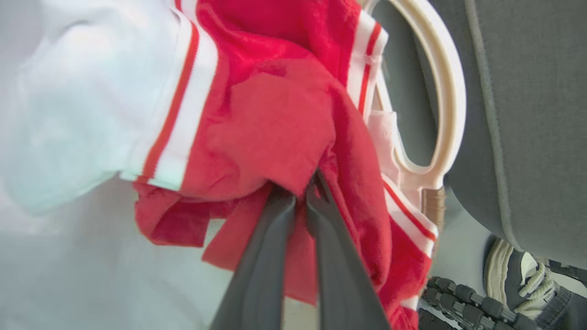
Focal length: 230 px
the shoe located at column 527, row 275 camera range - 0.465m.
the spot at pixel column 525, row 203 vs the spot at pixel column 342, row 163 depth delta - 0.129m.
Distance (the shoe located at column 527, row 275, the spot at pixel column 524, row 260) - 0.040m.
camera proximity the spot at pixel column 84, row 271 vs the spot at pixel column 490, row 136 - The spot at pixel column 84, row 271.
the spot at pixel column 374, row 118 depth value - 0.128m.
point-to-point distance the spot at pixel column 525, row 203–the spot at pixel column 84, row 271 - 0.389m.
